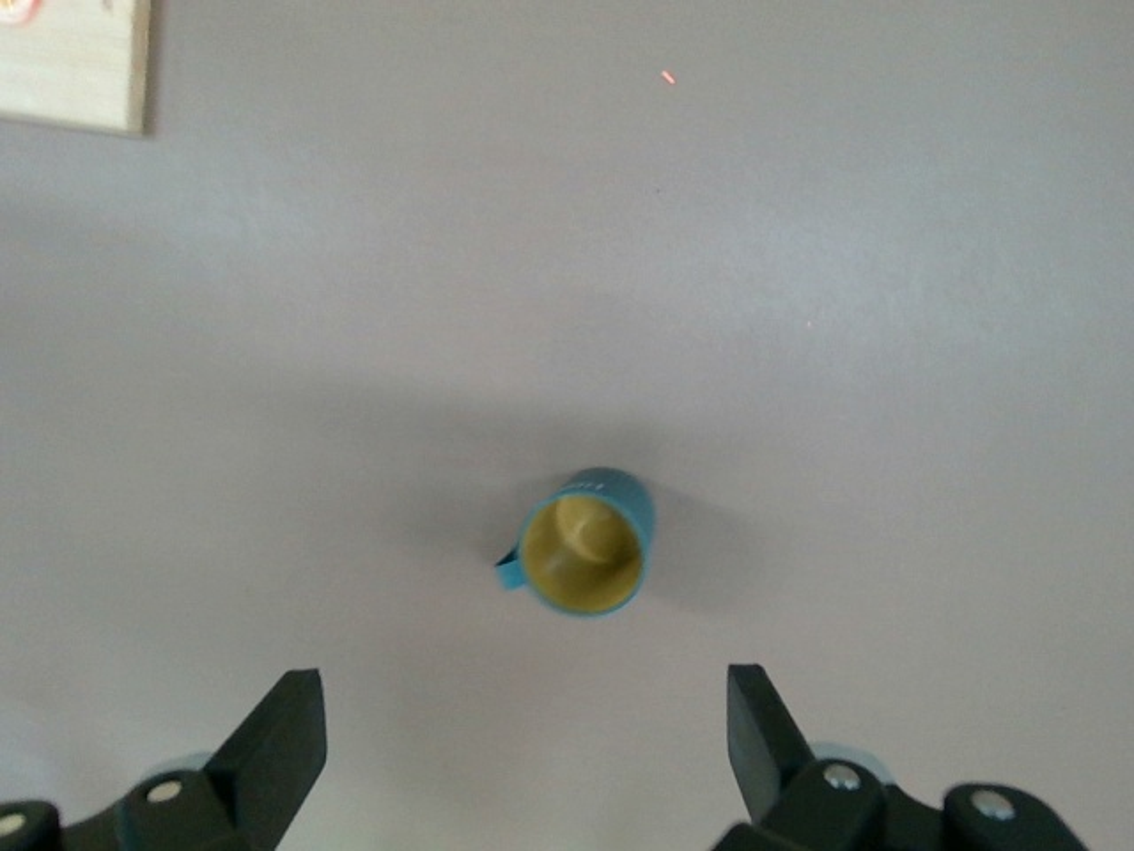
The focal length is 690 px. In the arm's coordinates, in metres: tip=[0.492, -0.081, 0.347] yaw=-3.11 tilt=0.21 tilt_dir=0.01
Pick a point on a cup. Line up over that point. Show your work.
Cup: at (580, 554)
Where the gripper would land: (651, 457)
Gap right in the image ≈ -0.051 m
Gap up in the image ≈ -0.071 m
Image right, in the arm's axes = (cos(yaw), sin(yaw)) = (cos(-3.11), sin(-3.11)) = (-1.000, -0.032)
Image up, in the arm's axes = (-sin(yaw), cos(yaw)) = (0.032, -1.000)
Move = gap right · image right + gap up · image up = -0.051 · (-1.000, -0.032) + (-0.071) · (0.032, -1.000) = (0.049, 0.073) m
Target = tip + move = (0.492, -0.081) + (0.049, 0.073) = (0.541, -0.008) m
Distance to move = √(0.049² + 0.073²) = 0.088 m
Lined up to begin with (within 0.02 m)? 0.088 ≥ 0.02, so no
